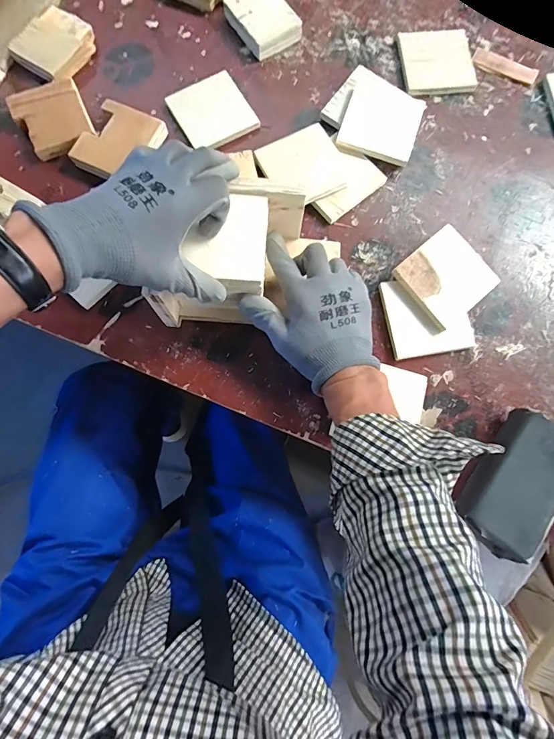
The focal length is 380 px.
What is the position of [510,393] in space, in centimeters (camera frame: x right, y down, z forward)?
(26.1, 2.7, 42.6)

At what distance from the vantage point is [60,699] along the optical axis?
0.803 ft

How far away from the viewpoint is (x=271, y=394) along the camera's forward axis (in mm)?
420

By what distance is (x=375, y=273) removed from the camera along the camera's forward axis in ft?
1.477

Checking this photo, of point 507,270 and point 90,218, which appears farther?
point 507,270

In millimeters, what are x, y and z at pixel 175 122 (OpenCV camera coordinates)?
(-130, -316, 487)

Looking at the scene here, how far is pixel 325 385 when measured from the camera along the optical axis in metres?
0.370

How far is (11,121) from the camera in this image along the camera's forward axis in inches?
18.67

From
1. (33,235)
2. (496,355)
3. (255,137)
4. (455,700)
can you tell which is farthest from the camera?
(255,137)

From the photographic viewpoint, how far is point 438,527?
0.830 feet

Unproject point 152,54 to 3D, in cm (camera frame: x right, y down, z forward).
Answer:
(-16.7, -42.0, 50.8)

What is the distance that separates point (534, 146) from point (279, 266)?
0.380m

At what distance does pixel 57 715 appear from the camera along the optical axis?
236mm

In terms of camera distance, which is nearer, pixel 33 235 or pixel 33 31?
pixel 33 235

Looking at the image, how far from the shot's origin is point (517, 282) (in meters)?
0.450

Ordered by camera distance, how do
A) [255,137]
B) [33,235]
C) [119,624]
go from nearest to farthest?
[33,235], [119,624], [255,137]

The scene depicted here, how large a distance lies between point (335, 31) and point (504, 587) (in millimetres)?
717

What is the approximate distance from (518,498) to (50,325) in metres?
0.523

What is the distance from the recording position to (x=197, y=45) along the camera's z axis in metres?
0.512

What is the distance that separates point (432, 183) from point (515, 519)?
39.0 centimetres

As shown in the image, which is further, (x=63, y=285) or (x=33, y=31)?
(x=33, y=31)

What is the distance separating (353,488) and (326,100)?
47.8 centimetres

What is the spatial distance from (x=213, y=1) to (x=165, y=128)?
8.15 inches
